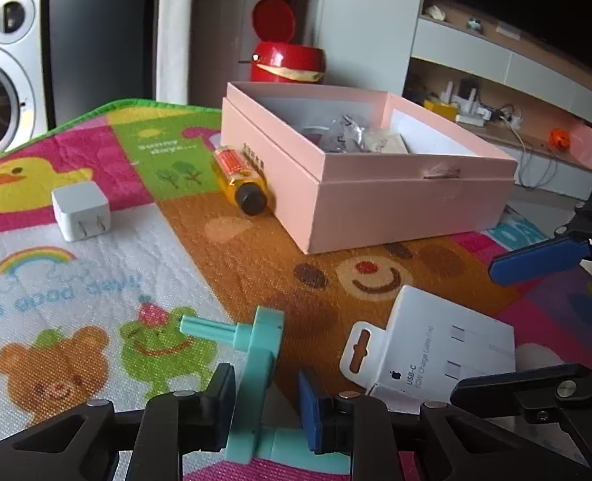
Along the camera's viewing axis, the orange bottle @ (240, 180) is 282 mm out.
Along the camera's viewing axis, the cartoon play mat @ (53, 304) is 179 mm out.
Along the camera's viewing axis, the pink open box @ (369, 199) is 249 mm out.
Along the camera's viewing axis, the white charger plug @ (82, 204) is 231 mm out.
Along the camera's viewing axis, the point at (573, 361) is 199 mm out.
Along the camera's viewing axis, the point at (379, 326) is 209 mm out.
